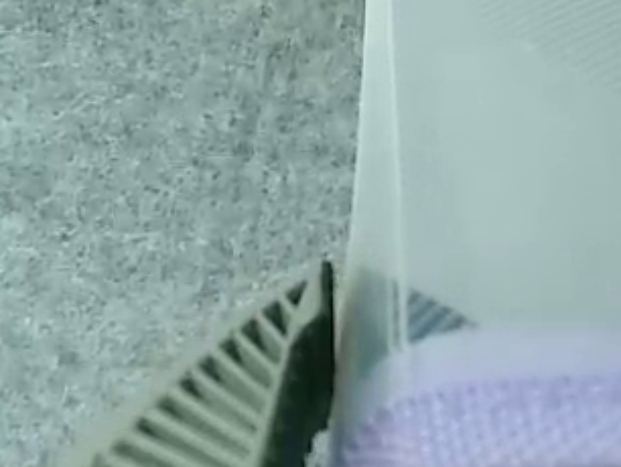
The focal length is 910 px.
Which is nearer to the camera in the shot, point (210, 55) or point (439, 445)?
point (439, 445)

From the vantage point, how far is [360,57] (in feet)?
0.848

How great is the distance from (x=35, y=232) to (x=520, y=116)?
14.3 centimetres

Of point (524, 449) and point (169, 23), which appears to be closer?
point (524, 449)

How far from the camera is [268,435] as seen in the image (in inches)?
3.86

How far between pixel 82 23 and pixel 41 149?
0.037 m

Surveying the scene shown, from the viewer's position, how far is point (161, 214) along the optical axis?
0.268m

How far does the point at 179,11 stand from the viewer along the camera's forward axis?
261 mm

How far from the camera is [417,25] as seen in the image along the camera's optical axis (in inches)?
8.82

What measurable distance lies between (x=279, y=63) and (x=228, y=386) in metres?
0.168

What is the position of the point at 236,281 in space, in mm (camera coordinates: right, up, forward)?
(-21, -13, 269)

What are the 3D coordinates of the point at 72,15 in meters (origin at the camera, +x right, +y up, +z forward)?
(-0.067, 0.062, 0.263)

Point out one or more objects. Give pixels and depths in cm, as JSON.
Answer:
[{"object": "pouch", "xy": [615, 124], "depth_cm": 21.2}]

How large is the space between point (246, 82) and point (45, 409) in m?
0.109

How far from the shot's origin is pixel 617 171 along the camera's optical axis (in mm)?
205

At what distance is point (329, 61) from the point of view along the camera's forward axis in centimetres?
25.9

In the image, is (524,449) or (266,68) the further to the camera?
(266,68)

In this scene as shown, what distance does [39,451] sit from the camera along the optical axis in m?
0.278
